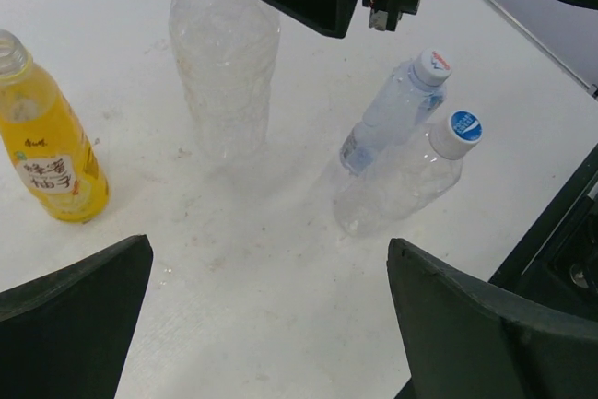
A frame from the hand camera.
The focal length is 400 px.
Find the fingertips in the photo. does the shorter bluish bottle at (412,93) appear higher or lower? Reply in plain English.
In the photo, the shorter bluish bottle at (412,93) appears higher than the fingertips.

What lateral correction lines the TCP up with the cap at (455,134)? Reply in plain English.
127 mm to the right or so.

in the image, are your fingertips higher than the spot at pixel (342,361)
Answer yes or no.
Yes.

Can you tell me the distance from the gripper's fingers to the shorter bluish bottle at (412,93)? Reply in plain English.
About 270 mm from the shorter bluish bottle at (412,93).

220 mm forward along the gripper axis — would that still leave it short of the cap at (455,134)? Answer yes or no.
no

